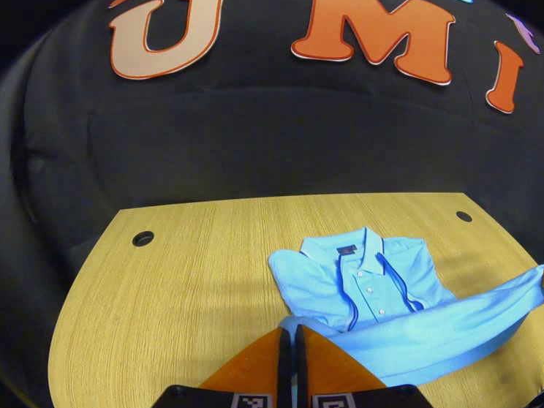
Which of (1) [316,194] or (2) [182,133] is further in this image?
(1) [316,194]

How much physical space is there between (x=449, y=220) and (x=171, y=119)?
2.527 feet

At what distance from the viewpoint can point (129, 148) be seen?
1.647 ft

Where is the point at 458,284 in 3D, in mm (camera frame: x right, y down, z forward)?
(367, 169, 324)

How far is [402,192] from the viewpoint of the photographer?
0.634 m

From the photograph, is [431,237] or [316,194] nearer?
[431,237]

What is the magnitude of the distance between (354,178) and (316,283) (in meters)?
0.361

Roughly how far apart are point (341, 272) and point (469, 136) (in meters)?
0.568

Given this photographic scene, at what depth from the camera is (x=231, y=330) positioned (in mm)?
296

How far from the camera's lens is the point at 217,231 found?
1.688 feet

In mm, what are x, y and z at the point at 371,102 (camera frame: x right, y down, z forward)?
(212, -265, 442)

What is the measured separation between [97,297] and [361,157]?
2.301 feet

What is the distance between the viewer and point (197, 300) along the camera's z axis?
34.6 centimetres

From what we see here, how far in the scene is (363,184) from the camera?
0.609 m

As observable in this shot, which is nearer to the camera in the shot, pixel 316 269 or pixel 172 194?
pixel 316 269

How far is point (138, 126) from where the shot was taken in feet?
1.544

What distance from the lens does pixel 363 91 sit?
42.7 cm

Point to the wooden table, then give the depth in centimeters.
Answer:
[167, 299], 34.7 centimeters

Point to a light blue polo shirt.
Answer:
(365, 284)
